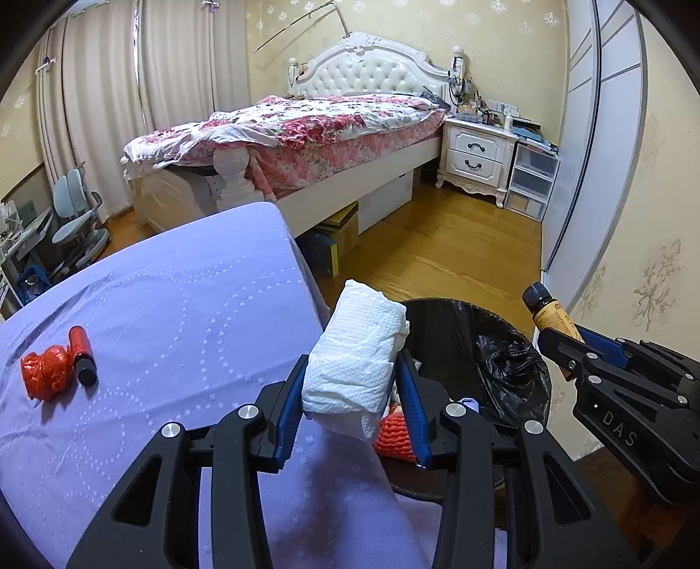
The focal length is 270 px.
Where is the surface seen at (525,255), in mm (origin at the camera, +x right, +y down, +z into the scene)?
(957, -215, 1251)

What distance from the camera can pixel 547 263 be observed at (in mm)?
1085

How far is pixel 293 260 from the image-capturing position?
23.0 centimetres

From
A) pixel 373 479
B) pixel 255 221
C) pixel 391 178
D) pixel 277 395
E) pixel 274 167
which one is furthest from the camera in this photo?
pixel 391 178

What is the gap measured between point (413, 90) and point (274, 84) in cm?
183.7

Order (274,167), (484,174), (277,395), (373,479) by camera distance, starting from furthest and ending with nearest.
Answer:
(484,174), (274,167), (373,479), (277,395)

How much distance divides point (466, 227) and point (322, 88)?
2089 millimetres

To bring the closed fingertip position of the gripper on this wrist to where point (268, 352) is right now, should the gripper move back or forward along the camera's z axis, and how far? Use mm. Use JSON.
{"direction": "forward", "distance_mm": 32}

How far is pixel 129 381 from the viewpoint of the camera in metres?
0.142

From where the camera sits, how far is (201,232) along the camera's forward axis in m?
0.284

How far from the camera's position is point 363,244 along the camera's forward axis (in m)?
1.302

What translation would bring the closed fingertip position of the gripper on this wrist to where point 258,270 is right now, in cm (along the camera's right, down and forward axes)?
(-8.0, -5.5, 9.1)

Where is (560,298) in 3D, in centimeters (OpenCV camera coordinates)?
(76.7, 1.3, 77.2)

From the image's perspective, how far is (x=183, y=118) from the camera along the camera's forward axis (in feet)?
6.426

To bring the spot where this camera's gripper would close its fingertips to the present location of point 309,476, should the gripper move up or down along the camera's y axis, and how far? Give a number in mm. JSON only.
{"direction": "down", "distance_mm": 54}

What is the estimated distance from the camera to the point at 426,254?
124.6 cm

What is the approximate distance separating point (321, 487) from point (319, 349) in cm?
7.1

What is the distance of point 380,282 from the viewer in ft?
3.638

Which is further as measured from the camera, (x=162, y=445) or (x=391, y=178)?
(x=391, y=178)

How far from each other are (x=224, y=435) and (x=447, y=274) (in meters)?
1.179

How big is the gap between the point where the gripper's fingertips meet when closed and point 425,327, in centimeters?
26.9

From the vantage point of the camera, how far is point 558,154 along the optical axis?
1.281 meters

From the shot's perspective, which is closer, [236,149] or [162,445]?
[162,445]

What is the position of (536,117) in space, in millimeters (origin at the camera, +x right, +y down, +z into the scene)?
(1415, -1365, 1351)

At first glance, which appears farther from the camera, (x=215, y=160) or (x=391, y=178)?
(x=391, y=178)

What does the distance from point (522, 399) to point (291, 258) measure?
324 millimetres

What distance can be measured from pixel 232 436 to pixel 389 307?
0.077 metres
